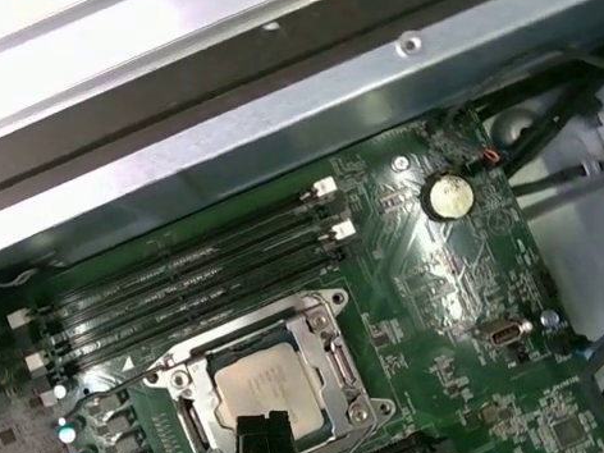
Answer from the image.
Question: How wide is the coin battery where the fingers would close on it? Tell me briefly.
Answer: Probably around 2.4 centimetres.

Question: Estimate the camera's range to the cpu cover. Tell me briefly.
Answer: Estimated at 23.0 centimetres.

